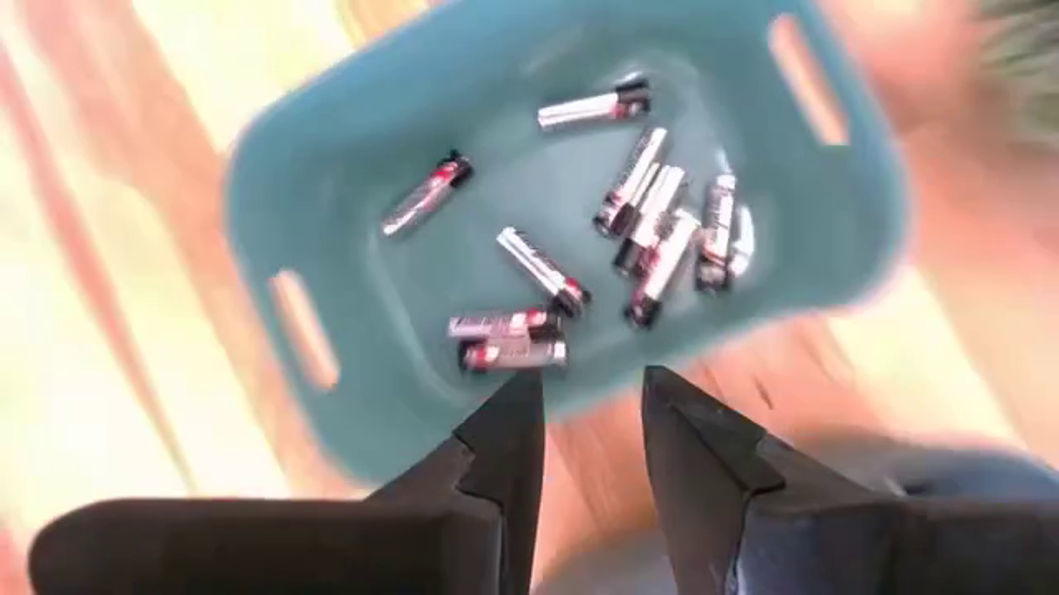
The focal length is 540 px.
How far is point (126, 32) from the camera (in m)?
0.285
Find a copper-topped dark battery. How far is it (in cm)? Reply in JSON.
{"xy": [622, 104], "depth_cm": 23.0}
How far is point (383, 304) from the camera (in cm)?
24.2
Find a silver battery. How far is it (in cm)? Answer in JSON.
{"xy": [616, 217], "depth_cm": 22.8}
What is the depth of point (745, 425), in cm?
7.8
